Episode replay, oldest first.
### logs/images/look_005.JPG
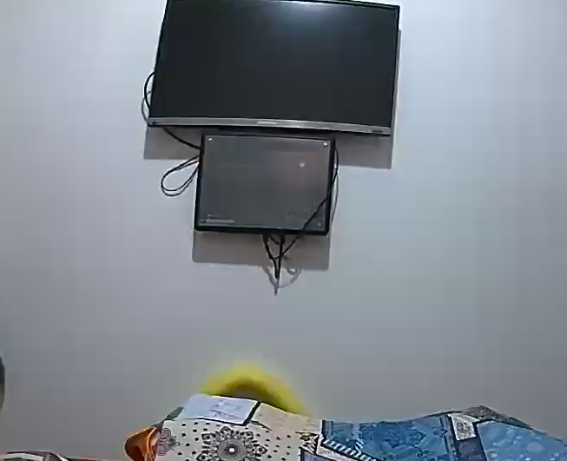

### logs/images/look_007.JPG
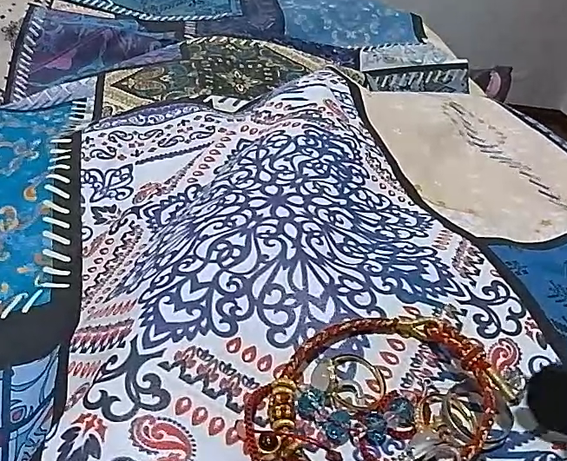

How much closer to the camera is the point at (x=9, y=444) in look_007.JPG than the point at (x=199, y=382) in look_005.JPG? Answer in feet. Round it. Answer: 5
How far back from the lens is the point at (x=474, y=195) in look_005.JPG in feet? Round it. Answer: 5
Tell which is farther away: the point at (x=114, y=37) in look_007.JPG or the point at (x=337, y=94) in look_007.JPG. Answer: point at (x=114, y=37) in look_007.JPG
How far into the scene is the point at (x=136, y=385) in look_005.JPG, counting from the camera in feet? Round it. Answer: 5
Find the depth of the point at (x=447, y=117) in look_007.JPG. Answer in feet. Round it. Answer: 1
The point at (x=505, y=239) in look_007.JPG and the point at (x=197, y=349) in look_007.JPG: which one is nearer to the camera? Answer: point at (x=197, y=349) in look_007.JPG
